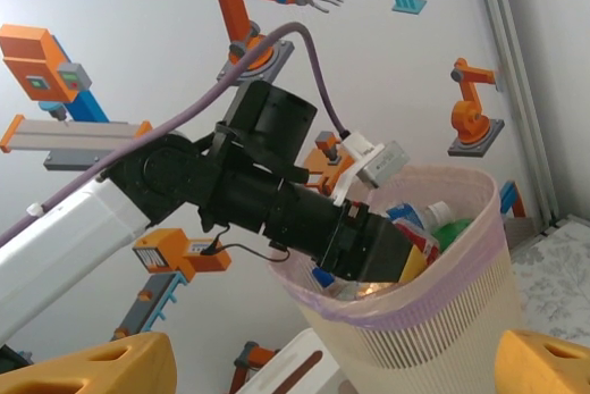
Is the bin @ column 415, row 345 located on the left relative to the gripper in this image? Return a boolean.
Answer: false
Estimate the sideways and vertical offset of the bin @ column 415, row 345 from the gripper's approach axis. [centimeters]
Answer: Shift 8.1 centimeters right and 25.5 centimeters down.
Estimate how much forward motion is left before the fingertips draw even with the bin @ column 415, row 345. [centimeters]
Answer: Around 25.4 centimeters to go.
